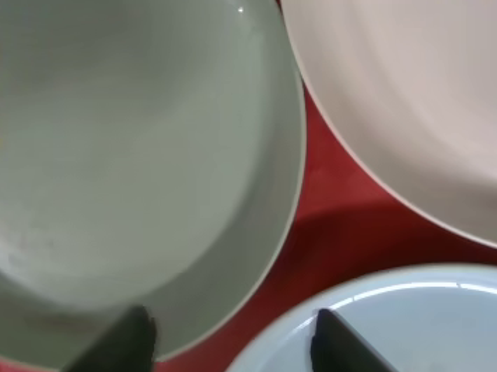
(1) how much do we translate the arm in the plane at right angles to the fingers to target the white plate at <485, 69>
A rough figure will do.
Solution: Right: 8cm, up: 4cm
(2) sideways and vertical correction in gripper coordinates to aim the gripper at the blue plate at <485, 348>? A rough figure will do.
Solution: Right: 10cm, down: 6cm
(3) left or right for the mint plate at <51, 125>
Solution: Left
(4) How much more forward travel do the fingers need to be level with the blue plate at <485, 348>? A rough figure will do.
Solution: Roughly 5cm
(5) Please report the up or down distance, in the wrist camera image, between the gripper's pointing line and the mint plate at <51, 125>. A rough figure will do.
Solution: Up: 1cm
